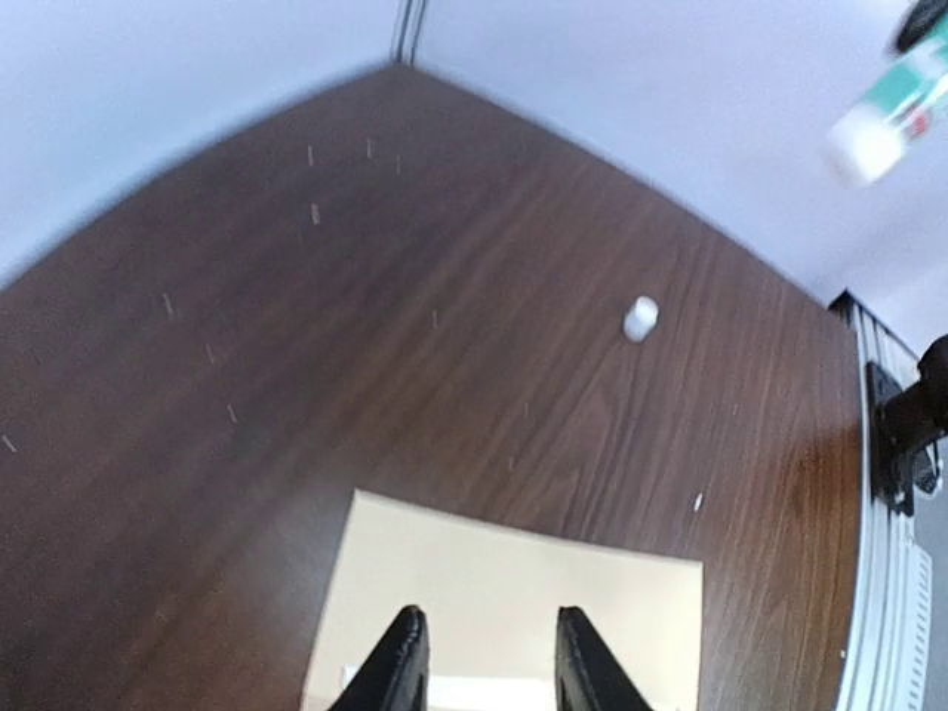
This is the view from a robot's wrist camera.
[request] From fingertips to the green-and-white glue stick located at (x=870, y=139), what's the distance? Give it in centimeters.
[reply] I'd put it at 14.4 centimeters.
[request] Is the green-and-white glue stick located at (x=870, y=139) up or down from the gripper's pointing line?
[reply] The gripper should go up.
